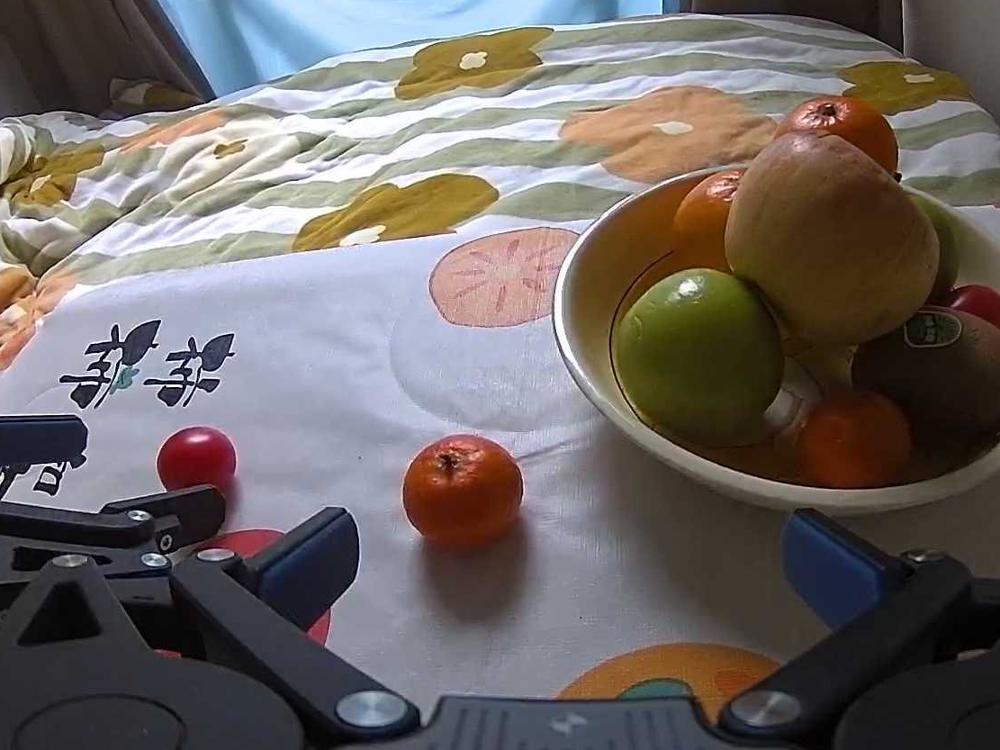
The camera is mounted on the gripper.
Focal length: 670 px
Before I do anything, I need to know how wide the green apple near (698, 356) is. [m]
0.054 m

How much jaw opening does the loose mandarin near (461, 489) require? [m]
0.039 m

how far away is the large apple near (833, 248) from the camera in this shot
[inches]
7.3 in

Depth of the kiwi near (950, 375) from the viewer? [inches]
7.6 in

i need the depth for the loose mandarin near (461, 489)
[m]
0.202 m

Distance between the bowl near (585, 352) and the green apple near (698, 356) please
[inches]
1.8 in

